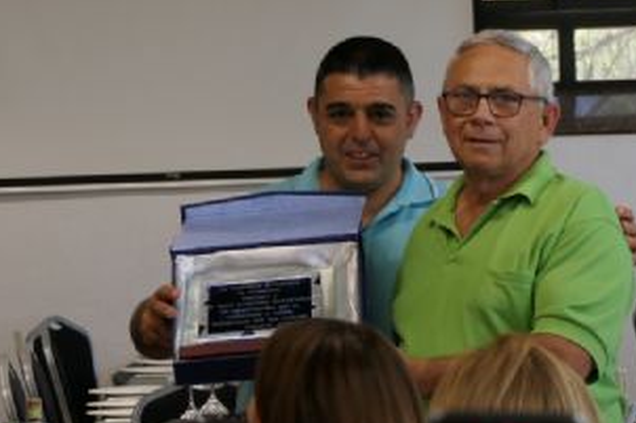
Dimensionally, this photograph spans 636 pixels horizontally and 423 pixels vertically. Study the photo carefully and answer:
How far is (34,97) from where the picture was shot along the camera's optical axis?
9.09m

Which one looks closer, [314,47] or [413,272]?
[413,272]

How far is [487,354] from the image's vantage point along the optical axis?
2.07 meters

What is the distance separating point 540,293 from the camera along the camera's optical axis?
3.27 meters

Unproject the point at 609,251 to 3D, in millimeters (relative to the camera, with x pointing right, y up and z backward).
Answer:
(447, -61, -3295)

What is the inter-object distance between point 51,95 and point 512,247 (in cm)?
598

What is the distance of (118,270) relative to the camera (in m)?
9.17

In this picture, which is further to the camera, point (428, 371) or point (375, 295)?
point (375, 295)

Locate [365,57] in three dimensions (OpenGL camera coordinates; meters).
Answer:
(0.08, 0.27, -3.78)

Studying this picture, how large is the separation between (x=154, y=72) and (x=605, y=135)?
1965 millimetres

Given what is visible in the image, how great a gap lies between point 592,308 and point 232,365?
0.57 meters

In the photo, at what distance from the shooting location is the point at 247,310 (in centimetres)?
333

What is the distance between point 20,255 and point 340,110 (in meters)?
5.53

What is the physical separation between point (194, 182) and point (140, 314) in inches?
215

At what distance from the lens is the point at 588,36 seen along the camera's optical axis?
30.6 feet

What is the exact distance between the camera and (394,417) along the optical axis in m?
2.24

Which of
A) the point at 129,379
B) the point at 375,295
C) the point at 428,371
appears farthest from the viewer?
the point at 129,379

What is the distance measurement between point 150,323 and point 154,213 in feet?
18.4

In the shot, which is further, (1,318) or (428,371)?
(1,318)

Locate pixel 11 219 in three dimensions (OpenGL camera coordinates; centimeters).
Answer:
(-131, -4, -913)

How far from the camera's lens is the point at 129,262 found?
9.15 m

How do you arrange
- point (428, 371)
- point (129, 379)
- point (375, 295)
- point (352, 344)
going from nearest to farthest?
point (352, 344) → point (428, 371) → point (375, 295) → point (129, 379)

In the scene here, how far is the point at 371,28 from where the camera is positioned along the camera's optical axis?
9.07m
